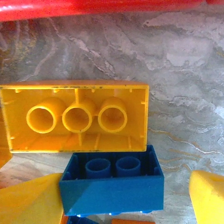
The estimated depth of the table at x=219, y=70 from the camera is 9.6 cm.
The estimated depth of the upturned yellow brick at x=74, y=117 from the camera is 9.0 cm.
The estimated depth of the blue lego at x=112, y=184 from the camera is 8.1 cm.
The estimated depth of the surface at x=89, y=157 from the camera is 10.1 cm.
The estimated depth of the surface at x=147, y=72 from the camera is 9.8 cm.
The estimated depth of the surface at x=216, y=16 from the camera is 8.8 cm.
